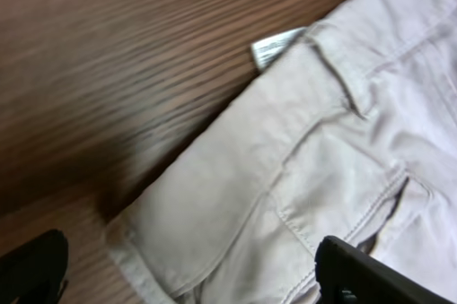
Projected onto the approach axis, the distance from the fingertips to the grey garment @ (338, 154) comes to 2.4 in.
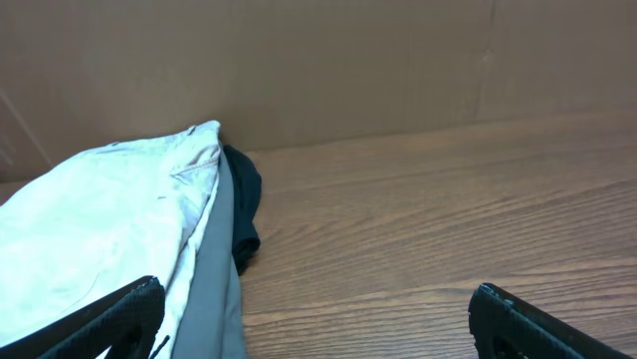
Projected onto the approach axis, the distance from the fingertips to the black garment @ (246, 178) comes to 13.8 in.
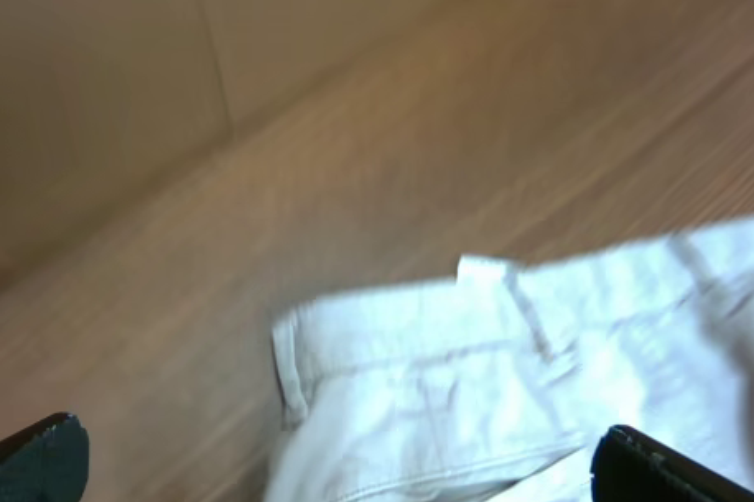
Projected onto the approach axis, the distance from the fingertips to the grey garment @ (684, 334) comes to 7.0 in.
